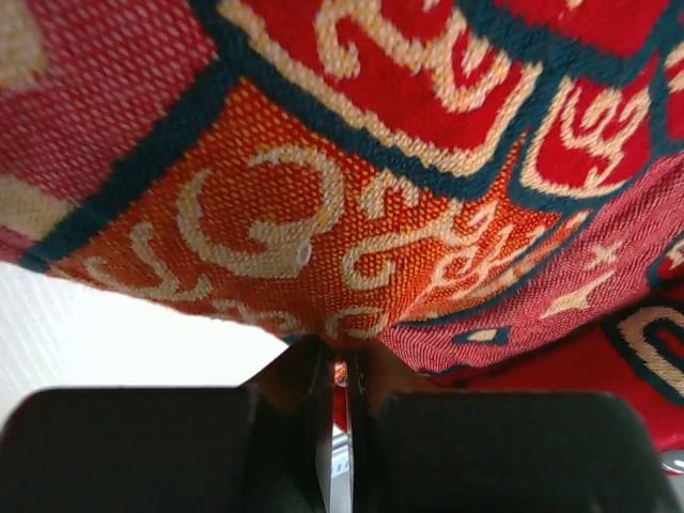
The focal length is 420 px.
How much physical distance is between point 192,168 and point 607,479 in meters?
0.070

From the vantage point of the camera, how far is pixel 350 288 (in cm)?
9.3

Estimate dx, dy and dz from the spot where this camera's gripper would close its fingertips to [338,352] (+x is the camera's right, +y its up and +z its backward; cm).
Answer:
(0.0, -0.7, 3.8)

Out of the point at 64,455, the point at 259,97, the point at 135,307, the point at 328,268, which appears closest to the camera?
the point at 64,455

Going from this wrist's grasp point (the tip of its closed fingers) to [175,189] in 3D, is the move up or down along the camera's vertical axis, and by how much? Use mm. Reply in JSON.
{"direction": "up", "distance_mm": 30}

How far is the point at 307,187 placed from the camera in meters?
0.075

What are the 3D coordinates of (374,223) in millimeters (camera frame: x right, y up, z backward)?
(6, 8, -82)

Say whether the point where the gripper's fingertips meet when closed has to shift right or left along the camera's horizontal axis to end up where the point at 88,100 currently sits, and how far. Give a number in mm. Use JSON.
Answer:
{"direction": "left", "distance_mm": 38}

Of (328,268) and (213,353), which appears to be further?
(213,353)

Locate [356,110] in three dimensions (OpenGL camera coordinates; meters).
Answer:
(0.002, 0.024, -0.066)

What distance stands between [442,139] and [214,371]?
28.7 cm

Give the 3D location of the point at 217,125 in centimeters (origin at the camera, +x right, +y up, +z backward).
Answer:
(-2.0, 2.2, -6.7)

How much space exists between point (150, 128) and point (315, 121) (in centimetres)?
2.7

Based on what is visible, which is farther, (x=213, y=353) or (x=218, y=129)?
(x=213, y=353)

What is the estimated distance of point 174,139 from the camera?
6.9cm

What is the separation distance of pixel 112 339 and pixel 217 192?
226mm

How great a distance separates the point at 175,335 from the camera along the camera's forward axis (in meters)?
0.278

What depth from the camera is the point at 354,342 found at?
0.105 meters

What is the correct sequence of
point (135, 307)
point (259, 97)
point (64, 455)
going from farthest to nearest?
point (135, 307)
point (259, 97)
point (64, 455)

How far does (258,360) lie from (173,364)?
0.064 m

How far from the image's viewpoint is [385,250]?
0.087m

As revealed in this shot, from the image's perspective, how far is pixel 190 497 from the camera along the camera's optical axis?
1.14 inches

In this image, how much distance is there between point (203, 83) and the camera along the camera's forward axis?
6.2 cm

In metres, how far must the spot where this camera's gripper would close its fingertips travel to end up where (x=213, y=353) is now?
0.187

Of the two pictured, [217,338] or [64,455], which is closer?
[64,455]

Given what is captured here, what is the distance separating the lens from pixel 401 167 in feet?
0.244

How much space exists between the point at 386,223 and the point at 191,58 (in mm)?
43
